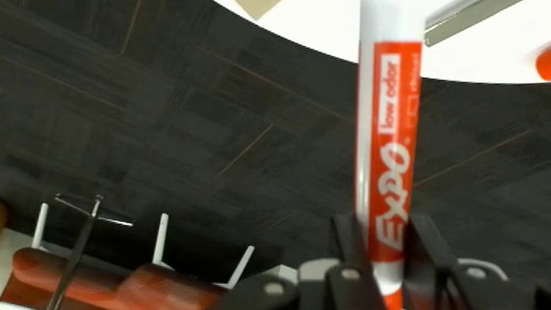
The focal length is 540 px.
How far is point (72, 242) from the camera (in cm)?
561.6
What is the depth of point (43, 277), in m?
5.035
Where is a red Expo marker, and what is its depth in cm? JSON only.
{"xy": [395, 109], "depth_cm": 15.0}
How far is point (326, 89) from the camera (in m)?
2.026
